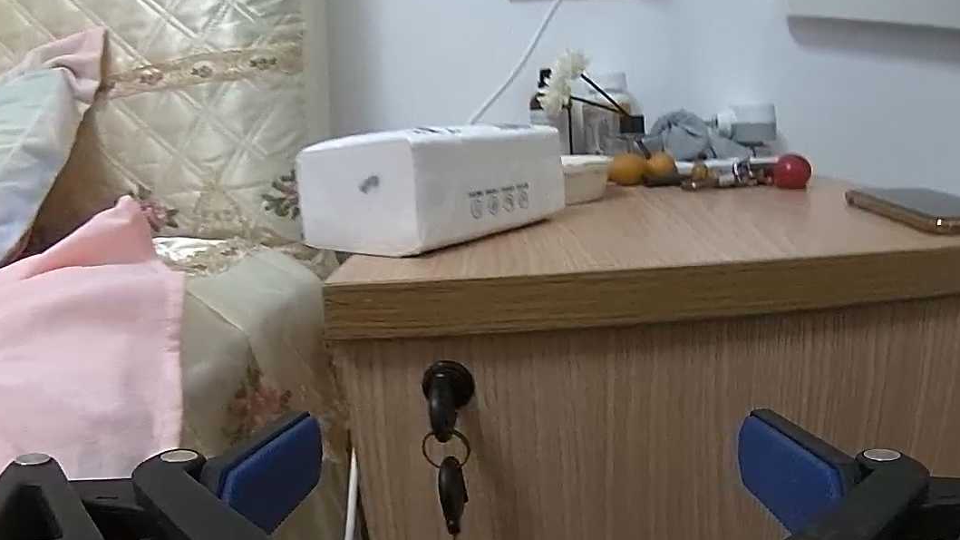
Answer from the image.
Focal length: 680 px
Q: Check whether the width of the white tissue pack is under 7cm. Answer yes or no.
A: yes
Q: I'd like the real length of the white tissue pack, please. Give it in cm.
A: 15.3
Q: For the gold phone and the key, which is farther from the camera?
A: gold phone
Q: How much distance separates the camera from the white tissue pack in cm?
A: 30.3
